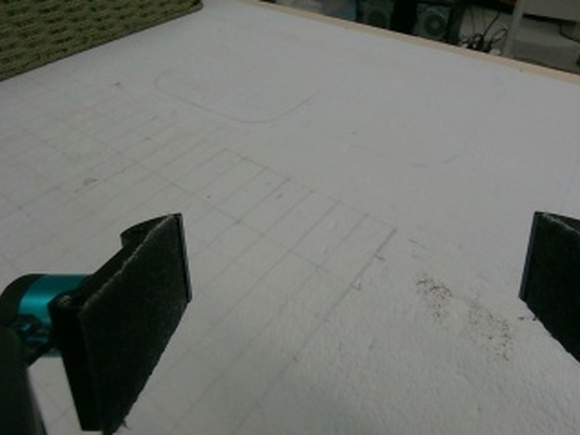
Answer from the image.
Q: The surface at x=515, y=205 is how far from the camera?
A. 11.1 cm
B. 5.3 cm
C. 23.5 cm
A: C
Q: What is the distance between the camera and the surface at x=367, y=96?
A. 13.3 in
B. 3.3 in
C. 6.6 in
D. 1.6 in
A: A
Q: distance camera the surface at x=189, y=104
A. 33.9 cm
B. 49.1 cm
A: A
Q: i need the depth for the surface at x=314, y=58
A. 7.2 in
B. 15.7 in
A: B
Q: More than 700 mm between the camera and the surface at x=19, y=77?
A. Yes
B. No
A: B
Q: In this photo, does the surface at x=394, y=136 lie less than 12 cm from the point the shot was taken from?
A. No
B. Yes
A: A
